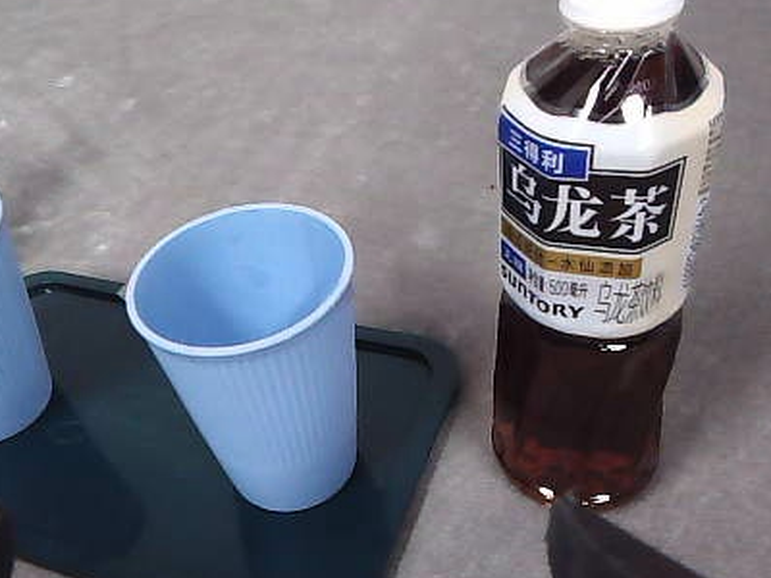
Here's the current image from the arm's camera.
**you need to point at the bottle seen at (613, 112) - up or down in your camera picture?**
To line up on the bottle seen at (613, 112), the camera view shows the gripper should go up.

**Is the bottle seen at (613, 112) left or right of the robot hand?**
To reach the bottle seen at (613, 112), the hand has to go right.

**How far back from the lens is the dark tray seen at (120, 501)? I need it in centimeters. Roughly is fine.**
The estimated depth of the dark tray from the camera is 37 centimetres.

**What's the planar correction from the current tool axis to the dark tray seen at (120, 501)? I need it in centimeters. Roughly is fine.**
The in-plane displacement from the gripper axis to the dark tray seen at (120, 501) amounts to 7 centimetres left and 14 centimetres down.

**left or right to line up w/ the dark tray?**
Relative to my fingers, the dark tray is on my left.

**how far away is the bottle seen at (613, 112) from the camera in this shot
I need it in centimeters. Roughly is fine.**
The bottle seen at (613, 112) is at a depth of 22 centimetres.

